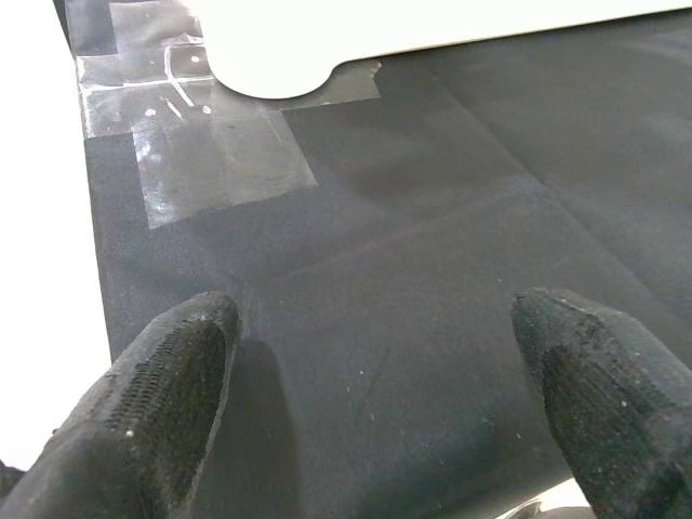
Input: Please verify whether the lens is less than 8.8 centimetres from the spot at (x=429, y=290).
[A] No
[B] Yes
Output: A
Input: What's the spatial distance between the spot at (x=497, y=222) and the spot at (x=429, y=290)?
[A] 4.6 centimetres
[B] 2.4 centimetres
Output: A
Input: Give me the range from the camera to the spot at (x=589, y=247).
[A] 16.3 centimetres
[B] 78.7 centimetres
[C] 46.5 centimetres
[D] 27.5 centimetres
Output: A
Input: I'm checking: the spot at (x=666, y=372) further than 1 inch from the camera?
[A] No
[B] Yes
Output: B
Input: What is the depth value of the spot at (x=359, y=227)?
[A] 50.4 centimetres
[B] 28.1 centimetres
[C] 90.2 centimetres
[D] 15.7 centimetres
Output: D
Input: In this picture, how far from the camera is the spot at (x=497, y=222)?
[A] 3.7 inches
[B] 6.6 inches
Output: B
